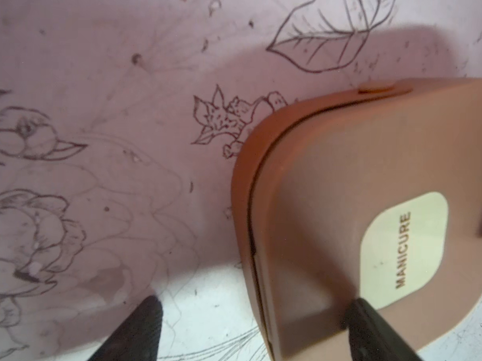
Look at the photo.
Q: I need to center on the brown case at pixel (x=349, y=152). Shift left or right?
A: Right.
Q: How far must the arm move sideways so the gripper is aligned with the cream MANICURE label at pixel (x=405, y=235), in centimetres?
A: 5.2 cm to the right.
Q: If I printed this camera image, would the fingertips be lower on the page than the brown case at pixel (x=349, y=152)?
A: Yes.
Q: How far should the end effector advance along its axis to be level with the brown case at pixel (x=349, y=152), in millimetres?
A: 6 mm.
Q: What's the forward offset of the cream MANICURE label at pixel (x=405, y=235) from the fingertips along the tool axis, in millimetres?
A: 10 mm.
